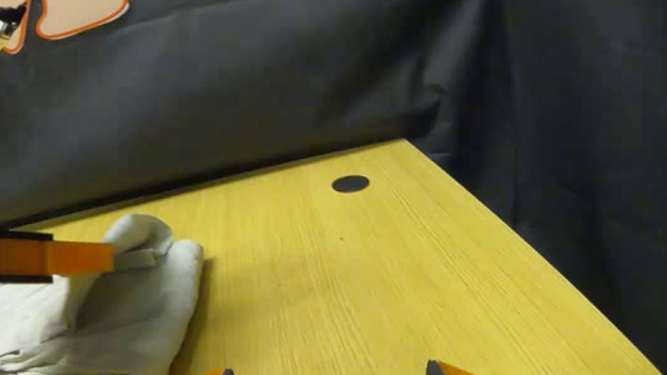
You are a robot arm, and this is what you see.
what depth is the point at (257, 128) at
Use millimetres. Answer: 669 mm
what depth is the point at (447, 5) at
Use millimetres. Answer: 657 mm
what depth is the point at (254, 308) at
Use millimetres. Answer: 379 mm
